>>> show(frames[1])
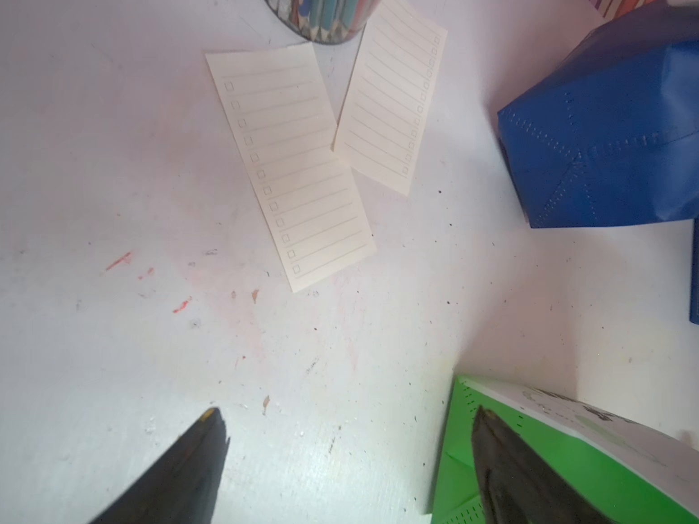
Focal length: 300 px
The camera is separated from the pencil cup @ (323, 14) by 17.7 centimetres.
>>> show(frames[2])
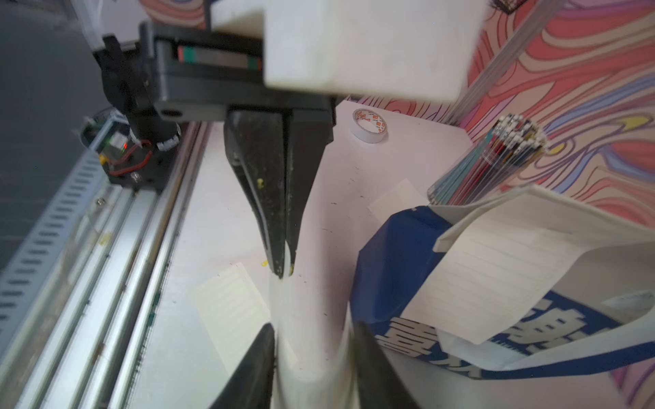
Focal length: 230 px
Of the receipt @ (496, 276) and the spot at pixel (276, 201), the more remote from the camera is the receipt @ (496, 276).
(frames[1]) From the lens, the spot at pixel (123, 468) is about 15.6 centimetres away.
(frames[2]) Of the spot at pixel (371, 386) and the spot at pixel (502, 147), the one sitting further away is the spot at pixel (502, 147).
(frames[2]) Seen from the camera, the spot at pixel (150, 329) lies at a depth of 26.0 centimetres.
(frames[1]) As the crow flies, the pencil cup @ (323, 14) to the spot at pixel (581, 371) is 41.5 centimetres.
